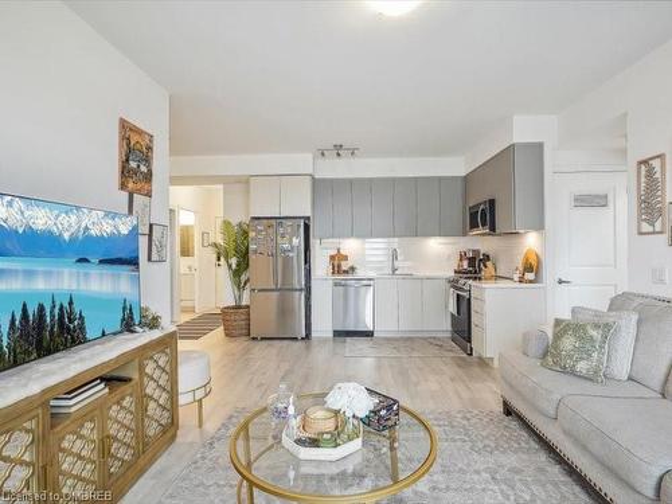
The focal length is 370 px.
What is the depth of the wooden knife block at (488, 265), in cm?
500.8
